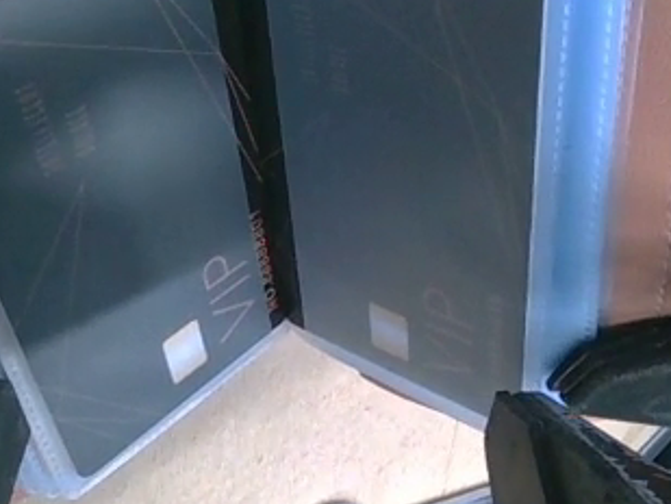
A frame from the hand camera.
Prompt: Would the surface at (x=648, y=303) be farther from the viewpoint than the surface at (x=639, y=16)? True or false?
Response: true

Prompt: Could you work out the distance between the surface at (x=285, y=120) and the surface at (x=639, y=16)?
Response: 2.4 inches

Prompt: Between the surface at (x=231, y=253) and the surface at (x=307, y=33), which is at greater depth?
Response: the surface at (x=231, y=253)

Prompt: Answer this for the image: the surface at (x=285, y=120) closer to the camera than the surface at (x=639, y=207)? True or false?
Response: false

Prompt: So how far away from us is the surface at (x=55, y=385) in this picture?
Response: 5.8 inches

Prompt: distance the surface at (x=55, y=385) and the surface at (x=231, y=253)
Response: 1.6 inches

